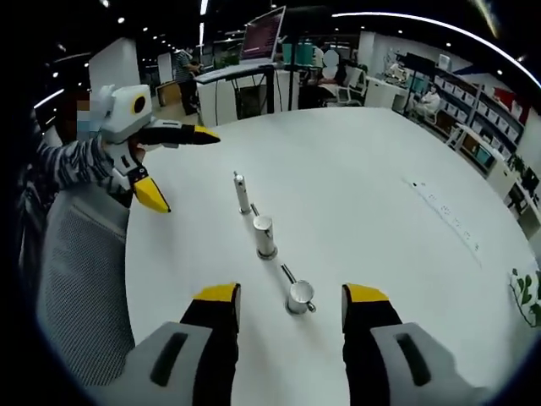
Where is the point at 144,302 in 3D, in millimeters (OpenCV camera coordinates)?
(-187, 130, 163)

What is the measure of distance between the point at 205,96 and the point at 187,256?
1877mm

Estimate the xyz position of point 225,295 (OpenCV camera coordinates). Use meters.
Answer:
(-0.031, 0.049, 0.088)

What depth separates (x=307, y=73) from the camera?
6.036 ft

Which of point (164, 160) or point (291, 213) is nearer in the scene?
point (291, 213)

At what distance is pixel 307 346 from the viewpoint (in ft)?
0.483

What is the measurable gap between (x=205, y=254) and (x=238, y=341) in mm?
123

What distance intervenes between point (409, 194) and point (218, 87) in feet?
6.189

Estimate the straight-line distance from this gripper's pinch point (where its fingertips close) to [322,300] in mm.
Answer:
86

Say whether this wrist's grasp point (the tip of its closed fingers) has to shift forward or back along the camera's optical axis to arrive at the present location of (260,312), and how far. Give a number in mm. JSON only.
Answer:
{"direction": "forward", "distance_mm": 49}

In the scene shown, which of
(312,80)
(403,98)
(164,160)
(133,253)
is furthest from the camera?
(403,98)

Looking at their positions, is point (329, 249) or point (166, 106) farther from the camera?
point (166, 106)

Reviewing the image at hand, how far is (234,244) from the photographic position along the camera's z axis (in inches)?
9.21

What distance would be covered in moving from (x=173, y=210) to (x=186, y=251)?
0.094m

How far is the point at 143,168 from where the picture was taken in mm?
154

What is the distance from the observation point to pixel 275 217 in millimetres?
266

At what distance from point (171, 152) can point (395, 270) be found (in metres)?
0.562

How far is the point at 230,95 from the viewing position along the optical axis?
5.064 ft

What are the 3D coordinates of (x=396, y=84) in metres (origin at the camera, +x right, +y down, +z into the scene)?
(2.633, -2.803, 2.717)

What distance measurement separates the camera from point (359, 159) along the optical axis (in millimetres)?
381

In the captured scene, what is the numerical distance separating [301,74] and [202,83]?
2.006 m

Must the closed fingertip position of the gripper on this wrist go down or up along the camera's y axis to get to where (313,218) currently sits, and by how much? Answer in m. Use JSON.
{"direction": "up", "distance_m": 0.044}

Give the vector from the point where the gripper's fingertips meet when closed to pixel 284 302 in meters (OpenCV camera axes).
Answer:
(-0.001, 0.047, 0.058)

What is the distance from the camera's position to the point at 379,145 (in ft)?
1.454

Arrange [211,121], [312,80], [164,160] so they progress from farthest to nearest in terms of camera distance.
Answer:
[312,80]
[211,121]
[164,160]

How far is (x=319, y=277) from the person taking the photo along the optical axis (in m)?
0.204

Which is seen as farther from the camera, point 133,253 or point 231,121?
point 231,121
